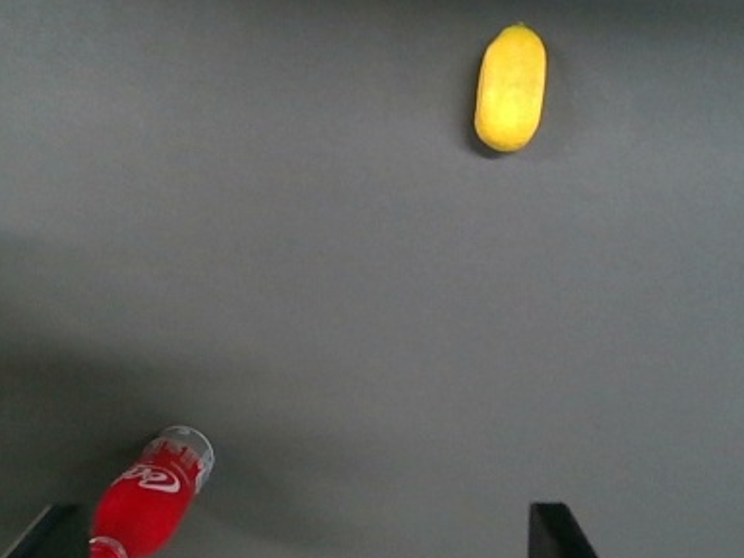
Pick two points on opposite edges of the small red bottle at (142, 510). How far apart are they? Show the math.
Physical size ≈ 5.2 cm
Edge pixels: (113, 483), (171, 538)
Size in pixels = sqrt((171 - 113)^2 + (538 - 483)^2) = 80 px
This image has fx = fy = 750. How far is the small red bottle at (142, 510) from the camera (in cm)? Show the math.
Depth = focal length * physical size / size in pixels = 750 * 5.2 / 80 = 48.8 cm
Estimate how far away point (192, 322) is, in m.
0.589
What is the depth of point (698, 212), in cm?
56.7
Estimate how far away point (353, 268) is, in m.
0.581
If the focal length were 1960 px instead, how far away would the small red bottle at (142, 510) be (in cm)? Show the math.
Depth = focal length * physical size / size in pixels = 1960 * 5.2 / 80 = 127.4 cm
